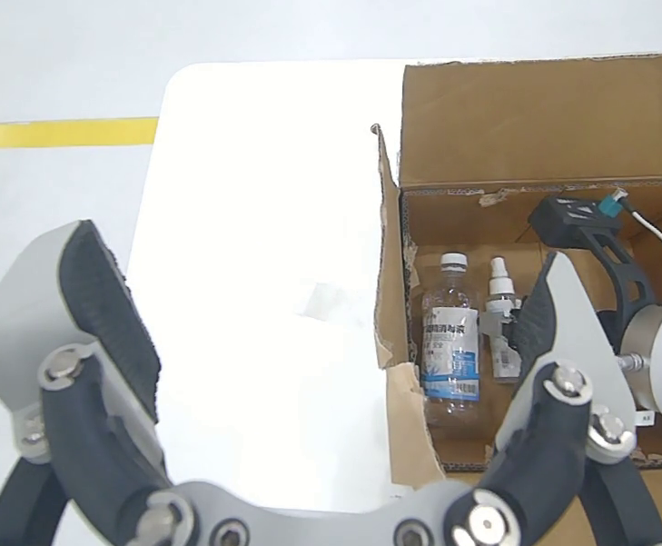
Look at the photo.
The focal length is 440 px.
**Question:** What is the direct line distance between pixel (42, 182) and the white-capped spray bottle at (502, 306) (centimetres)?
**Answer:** About 142.6 centimetres

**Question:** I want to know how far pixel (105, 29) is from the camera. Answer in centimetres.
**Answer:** About 144.4 centimetres

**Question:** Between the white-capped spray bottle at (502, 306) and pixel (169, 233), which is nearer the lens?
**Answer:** The white-capped spray bottle at (502, 306)

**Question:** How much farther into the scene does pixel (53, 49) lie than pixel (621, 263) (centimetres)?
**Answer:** About 111.8 centimetres

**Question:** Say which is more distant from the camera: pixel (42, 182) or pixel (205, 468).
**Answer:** Pixel (42, 182)

